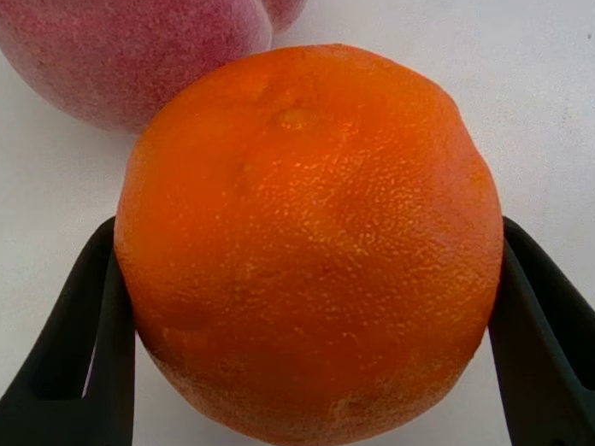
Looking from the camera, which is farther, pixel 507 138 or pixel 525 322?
pixel 507 138

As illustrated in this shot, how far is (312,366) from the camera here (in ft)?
0.27

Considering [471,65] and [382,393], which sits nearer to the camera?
[382,393]

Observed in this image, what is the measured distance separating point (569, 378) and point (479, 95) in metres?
0.10

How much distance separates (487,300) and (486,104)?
86 millimetres

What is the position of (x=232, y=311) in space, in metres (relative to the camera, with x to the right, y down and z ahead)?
(-0.010, 0.013, 0.080)

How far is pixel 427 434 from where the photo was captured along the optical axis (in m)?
0.15

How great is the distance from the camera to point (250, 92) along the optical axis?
0.09 m

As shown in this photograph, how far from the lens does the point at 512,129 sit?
162 millimetres

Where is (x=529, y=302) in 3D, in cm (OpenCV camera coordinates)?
(3.9, 1.3, 9.4)

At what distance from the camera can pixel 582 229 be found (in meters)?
0.16

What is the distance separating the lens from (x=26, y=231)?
15.1 centimetres

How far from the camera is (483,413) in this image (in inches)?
5.91

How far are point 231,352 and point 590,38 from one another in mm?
147

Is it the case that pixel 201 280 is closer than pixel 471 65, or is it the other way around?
pixel 201 280

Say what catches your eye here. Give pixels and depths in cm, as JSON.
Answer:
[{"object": "peach", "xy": [134, 16], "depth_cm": 9.7}, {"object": "orange", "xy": [308, 246], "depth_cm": 7.8}]

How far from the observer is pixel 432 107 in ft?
0.29

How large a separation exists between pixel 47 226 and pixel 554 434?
13.2cm
